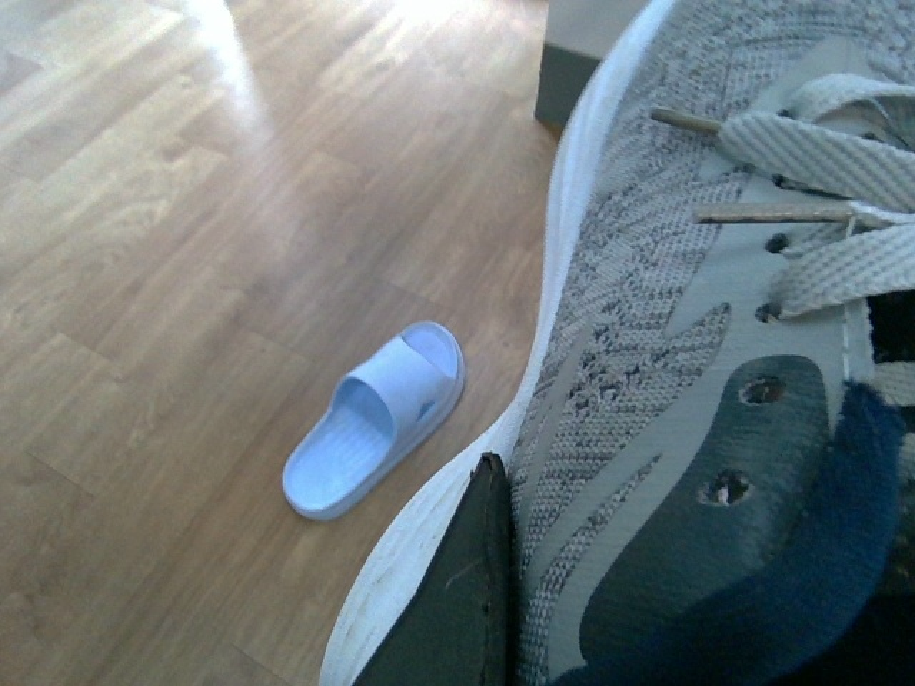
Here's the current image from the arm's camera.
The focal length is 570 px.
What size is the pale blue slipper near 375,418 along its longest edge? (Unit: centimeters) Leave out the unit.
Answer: 23.4
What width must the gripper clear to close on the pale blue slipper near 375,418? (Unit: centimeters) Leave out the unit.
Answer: 10.0
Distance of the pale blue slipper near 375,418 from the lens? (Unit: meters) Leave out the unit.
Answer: 0.585
